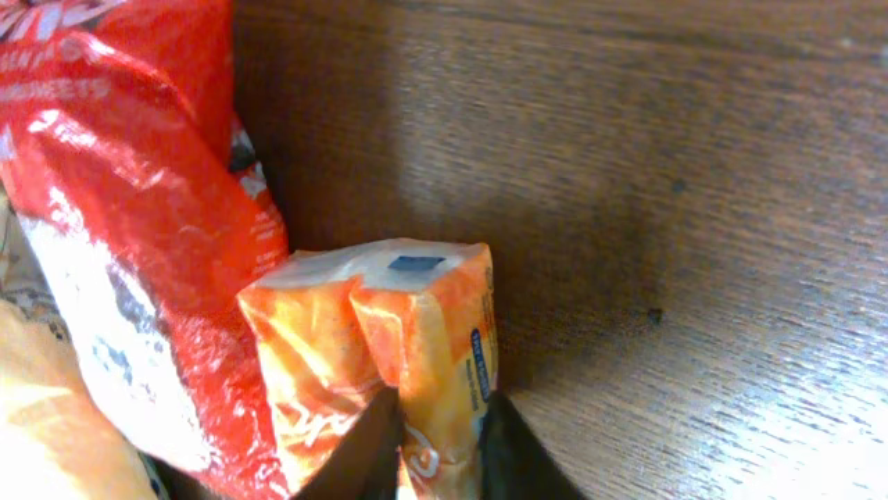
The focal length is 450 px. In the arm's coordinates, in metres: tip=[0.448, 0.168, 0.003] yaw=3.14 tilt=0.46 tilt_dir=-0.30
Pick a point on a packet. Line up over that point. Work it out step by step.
Packet: at (368, 313)
Where the gripper would land: (439, 414)
Gap right in the image ≈ -0.008 m
Gap up in the image ≈ 0.027 m
Image right, in the arm's axes = (cos(yaw), sin(yaw)) = (cos(3.14), sin(3.14)) = (-1.000, 0.002)
Image up, in the arm's axes = (-sin(yaw), cos(yaw)) = (-0.002, -1.000)
Move = gap right * image right + gap up * image up = -0.008 * (-1.000, 0.002) + 0.027 * (-0.002, -1.000) = (0.008, -0.027) m
New position = tip + move = (0.448, 0.168) + (0.008, -0.027) = (0.456, 0.141) m
Distance to move = sqrt(0.008^2 + (-0.027)^2) = 0.028 m
Lined up to begin with (within 0.02 m)? 0.028 >= 0.02, so no
